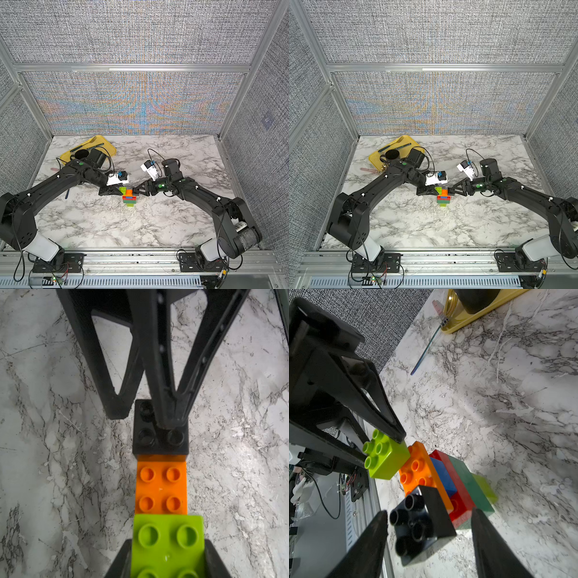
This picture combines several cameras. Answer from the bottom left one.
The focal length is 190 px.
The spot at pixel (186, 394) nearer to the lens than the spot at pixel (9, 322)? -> yes
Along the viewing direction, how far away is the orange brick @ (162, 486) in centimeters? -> Depth: 10.3 cm.
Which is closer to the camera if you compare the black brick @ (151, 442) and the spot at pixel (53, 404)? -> It's the black brick @ (151, 442).
